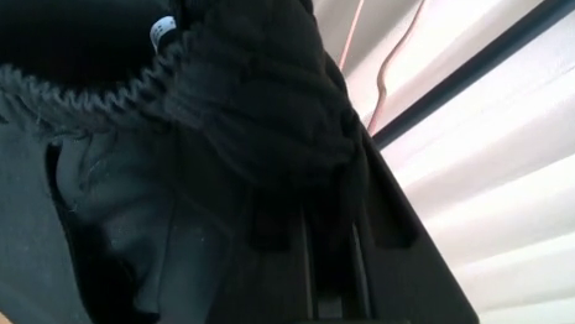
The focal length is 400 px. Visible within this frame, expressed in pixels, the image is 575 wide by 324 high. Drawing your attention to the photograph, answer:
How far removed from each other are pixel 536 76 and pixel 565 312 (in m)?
0.759

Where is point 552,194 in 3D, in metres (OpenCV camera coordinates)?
(0.493, 0.061, 0.741)

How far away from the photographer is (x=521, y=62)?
57.7cm

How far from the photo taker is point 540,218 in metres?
0.802

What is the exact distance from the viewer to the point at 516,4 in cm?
53.8

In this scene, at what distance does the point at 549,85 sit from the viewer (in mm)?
584

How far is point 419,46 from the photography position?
649mm

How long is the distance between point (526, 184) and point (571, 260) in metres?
0.261

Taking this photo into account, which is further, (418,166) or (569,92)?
(418,166)

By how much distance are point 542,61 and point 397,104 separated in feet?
0.834

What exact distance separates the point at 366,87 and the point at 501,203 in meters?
0.368

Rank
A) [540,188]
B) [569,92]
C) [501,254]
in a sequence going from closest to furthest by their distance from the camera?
[569,92] < [540,188] < [501,254]

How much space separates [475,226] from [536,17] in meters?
0.719

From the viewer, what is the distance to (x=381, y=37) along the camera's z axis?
651 mm

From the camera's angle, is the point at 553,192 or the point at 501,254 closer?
the point at 553,192

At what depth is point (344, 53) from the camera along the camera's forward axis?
2.269 feet

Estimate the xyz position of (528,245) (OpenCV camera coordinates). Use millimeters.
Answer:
(531, 184, 882)

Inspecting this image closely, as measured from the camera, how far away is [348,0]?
2.079ft

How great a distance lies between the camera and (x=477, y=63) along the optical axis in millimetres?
321

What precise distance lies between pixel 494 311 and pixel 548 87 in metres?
0.819

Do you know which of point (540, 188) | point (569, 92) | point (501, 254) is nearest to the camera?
point (569, 92)

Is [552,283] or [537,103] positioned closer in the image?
[537,103]

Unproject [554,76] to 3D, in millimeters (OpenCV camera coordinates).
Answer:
(389, -125, 570)
